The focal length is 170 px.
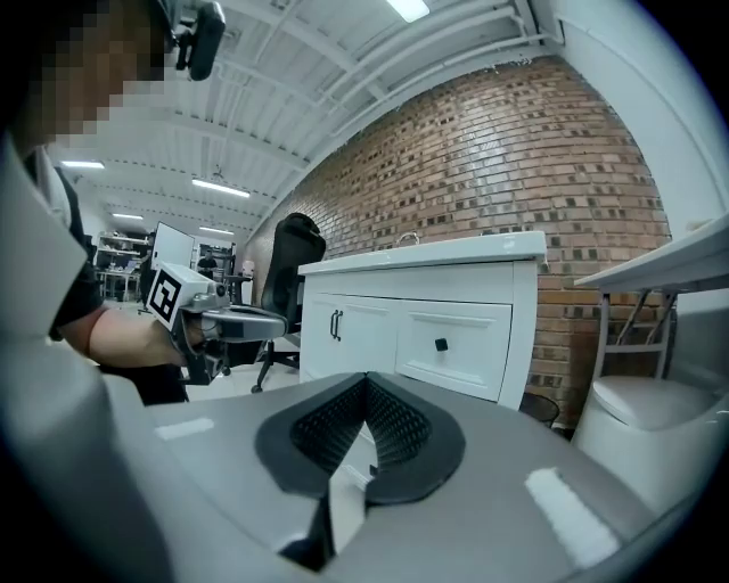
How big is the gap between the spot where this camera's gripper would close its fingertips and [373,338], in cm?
47.8

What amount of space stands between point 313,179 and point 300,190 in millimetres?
463

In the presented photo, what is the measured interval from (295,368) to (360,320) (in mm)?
990

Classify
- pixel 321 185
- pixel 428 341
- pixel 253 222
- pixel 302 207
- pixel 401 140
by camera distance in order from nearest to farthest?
1. pixel 428 341
2. pixel 401 140
3. pixel 321 185
4. pixel 302 207
5. pixel 253 222

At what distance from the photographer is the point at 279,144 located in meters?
2.076

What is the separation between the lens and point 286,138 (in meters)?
1.975

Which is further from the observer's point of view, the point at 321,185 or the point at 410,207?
the point at 321,185

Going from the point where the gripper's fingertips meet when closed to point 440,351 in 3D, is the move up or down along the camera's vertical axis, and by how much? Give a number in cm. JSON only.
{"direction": "down", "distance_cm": 10.9}

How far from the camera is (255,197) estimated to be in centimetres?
344.2

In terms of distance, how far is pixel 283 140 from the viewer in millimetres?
2009

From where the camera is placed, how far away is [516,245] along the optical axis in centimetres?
27.1

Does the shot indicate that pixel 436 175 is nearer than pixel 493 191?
No

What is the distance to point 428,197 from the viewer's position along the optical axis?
93.7 cm

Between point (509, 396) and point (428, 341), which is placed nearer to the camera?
point (509, 396)

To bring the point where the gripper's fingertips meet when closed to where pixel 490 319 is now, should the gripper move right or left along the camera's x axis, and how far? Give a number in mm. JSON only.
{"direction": "right", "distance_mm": 279}

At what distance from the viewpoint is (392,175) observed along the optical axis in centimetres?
114.2

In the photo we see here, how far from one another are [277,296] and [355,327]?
66.7 centimetres

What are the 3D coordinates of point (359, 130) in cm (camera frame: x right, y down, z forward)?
(-7.3, -172.4, 148.5)

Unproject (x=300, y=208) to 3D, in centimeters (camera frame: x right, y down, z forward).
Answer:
(-99.1, -119.1, 235.8)

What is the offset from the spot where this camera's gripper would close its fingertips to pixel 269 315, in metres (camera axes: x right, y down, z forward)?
(-0.125, -0.015, 0.108)

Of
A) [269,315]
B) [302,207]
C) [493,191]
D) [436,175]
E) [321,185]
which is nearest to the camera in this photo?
[269,315]

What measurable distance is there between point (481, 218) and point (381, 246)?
66.0 cm

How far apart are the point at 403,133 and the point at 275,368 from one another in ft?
7.090

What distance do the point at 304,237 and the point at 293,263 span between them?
19.9 centimetres

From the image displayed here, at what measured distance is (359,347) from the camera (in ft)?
2.007

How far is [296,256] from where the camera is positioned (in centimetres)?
109.0

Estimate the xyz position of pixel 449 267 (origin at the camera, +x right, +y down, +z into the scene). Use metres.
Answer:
(0.209, -0.052, 0.404)
